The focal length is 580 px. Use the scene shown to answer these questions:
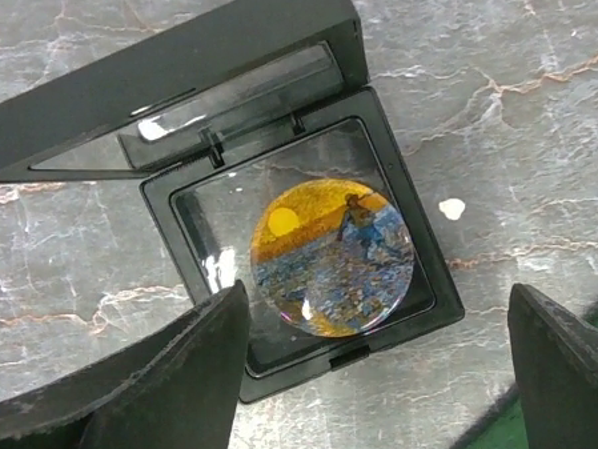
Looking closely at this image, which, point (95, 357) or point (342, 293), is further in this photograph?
point (95, 357)

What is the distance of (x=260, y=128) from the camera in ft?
0.510

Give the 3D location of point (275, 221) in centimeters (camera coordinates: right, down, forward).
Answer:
(-0.6, -0.1, 15.3)

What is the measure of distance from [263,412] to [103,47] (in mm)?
115

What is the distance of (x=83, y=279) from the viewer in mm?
180

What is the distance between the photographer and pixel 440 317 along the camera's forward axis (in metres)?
0.156

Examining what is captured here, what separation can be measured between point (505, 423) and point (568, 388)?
7.7 cm

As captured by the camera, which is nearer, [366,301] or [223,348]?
[223,348]

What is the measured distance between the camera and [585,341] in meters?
0.095

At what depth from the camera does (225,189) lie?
16.1cm

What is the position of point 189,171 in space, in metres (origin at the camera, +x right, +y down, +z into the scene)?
(-0.029, -0.014, 0.162)

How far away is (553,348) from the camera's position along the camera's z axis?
0.102 metres

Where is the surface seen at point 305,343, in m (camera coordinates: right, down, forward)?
(0.002, 0.033, 0.164)

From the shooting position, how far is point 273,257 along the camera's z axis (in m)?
0.155

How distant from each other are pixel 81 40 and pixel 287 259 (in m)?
0.085

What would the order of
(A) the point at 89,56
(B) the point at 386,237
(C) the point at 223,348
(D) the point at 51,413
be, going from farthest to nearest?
(A) the point at 89,56
(B) the point at 386,237
(C) the point at 223,348
(D) the point at 51,413

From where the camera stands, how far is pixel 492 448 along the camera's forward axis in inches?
6.50

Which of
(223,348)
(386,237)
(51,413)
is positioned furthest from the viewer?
(386,237)

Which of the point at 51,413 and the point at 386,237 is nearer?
the point at 51,413

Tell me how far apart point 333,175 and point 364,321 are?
0.040 m

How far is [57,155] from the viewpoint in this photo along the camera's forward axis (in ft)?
0.338

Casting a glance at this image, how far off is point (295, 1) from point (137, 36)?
0.304 feet

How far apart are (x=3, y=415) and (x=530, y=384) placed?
0.097 m
